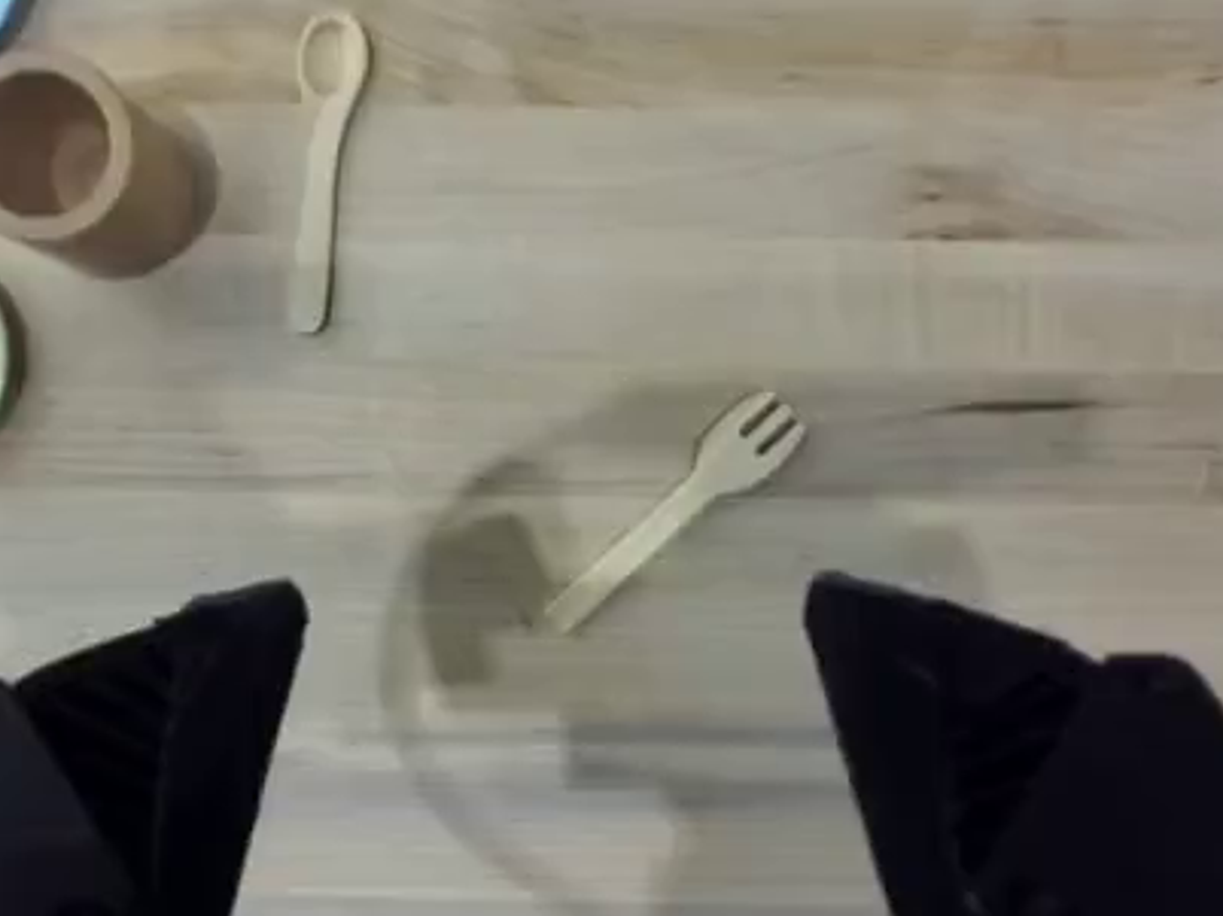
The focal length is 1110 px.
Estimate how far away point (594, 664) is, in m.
0.397
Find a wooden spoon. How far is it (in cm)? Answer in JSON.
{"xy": [324, 159], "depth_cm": 38.7}
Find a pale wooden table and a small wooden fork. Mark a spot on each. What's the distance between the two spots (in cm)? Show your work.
Pale wooden table: pixel (1142, 266), depth ≈ 39.0 cm
Small wooden fork: pixel (670, 512), depth ≈ 39.4 cm
Difference across the image ≈ 18.6 cm
Depth difference = 39.4 − 39.0 = 0.4 cm
Total distance = √(difference across the image² + depth difference²) = √(18.6² + 0.4²) = 18.6 cm
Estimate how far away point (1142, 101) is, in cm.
38.8
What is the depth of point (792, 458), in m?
0.394
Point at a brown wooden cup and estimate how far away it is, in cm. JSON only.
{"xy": [65, 159], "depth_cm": 36.9}
